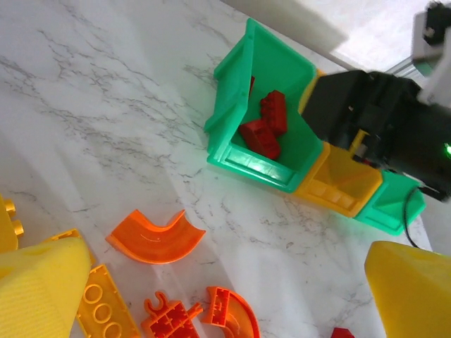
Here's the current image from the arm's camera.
Query: in this photo, which way does the orange curved lego at <146, 242> have to slide to end up at the orange-yellow plastic bin at <342, 175>: right or left?
A: right B: left
Result: A
Query: The orange-yellow plastic bin at <342, 175> is the goal: which vertical direction on screen gets the orange curved lego at <146, 242> there?
A: down B: up
Result: B
Query: If the gripper picked up the orange-yellow plastic bin at <342, 175>, would it bring it closer to the camera or farther from the camera to place it at the orange curved lego at <146, 242>?
A: farther B: closer
Result: B
